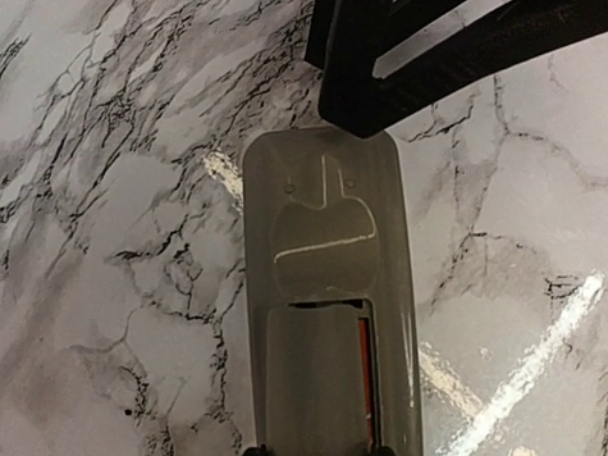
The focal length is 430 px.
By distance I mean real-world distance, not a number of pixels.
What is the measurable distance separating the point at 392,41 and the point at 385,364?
99 millimetres

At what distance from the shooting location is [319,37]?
126 mm

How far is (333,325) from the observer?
4.12 inches

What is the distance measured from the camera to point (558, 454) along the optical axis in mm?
118

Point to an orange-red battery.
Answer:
(366,368)

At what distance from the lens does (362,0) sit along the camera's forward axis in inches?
3.02

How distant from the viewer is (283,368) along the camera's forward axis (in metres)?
0.100

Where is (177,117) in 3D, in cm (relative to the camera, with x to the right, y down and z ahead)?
(-4.8, -4.2, 15.6)

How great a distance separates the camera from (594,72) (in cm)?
14.2

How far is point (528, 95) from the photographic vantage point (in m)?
0.143

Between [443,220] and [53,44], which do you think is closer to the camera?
[443,220]

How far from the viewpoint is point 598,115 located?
0.139 metres

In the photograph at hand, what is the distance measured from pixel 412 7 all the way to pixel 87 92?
0.134 meters

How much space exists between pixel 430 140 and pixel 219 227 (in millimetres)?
79

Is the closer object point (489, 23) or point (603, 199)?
point (489, 23)

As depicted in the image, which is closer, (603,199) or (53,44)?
(603,199)

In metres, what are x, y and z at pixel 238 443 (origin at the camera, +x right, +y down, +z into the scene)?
(-0.022, 0.072, 0.131)

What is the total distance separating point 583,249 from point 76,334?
7.40 inches

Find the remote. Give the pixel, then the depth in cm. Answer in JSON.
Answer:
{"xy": [327, 220], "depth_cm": 12.0}
